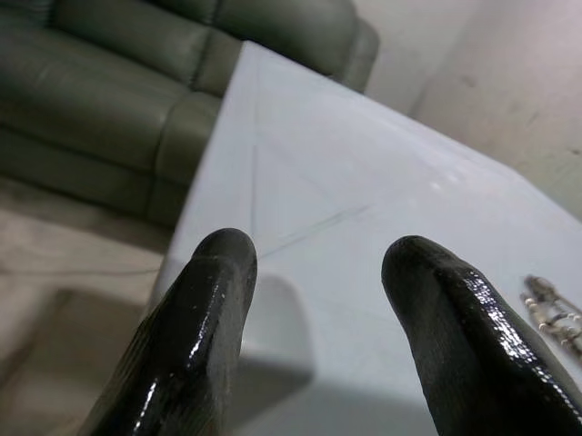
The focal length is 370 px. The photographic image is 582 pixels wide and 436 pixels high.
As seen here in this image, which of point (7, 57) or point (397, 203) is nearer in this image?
point (397, 203)

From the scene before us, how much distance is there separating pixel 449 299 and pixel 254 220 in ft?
0.427

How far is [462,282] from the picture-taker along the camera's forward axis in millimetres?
72

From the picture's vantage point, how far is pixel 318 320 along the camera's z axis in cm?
14.1

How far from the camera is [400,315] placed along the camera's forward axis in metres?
0.096

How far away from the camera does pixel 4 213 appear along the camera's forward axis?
38.63 inches

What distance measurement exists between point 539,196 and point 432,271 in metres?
0.836

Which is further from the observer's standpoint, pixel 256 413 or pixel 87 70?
pixel 87 70

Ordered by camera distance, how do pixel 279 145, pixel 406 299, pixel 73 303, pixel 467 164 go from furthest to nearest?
pixel 73 303
pixel 467 164
pixel 279 145
pixel 406 299

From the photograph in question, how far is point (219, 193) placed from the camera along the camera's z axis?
201 millimetres

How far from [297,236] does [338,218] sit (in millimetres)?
53

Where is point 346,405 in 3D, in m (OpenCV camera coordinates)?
(0.017, 0.063, 0.124)

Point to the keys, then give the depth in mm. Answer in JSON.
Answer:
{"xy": [550, 309], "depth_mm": 245}

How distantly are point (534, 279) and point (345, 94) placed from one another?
0.497 metres

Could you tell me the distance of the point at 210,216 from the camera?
0.176 m

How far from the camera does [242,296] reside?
0.083 m

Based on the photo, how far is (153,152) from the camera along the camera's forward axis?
958 millimetres

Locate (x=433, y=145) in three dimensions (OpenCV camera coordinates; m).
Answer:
(0.260, -0.135, 0.702)
